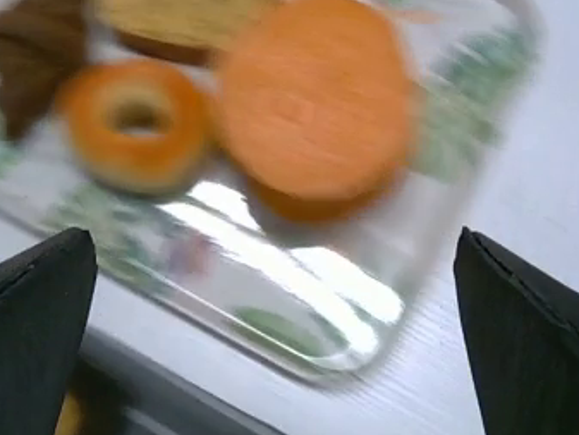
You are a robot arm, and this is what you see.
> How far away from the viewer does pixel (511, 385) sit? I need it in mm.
113
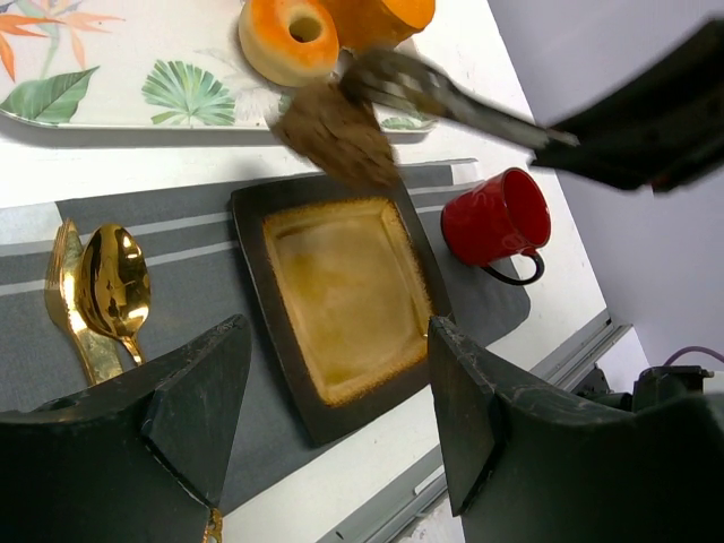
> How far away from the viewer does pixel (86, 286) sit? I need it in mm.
251
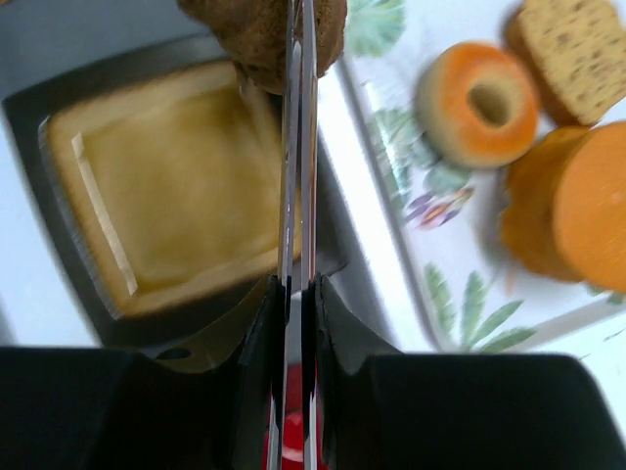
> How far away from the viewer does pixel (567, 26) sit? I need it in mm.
296
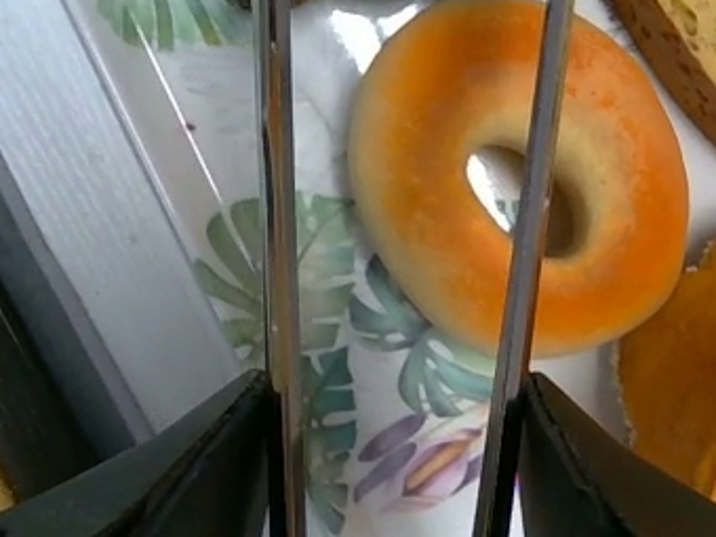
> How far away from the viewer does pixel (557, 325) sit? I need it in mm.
204
